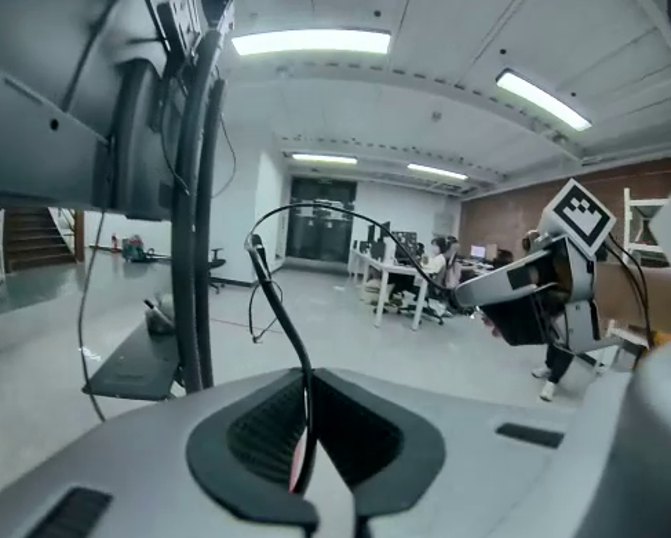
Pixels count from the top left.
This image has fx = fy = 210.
how far the point at x=145, y=266 from the point at x=164, y=257
(A) 1.1 feet (B) 1.6 feet
B
How far does the point at x=145, y=266 lie from the point of view of this shot?
(A) 16.4 feet (B) 9.7 feet
B
How far back from the lens is the point at x=237, y=122?
(A) 20.5 feet (B) 9.4 feet
B
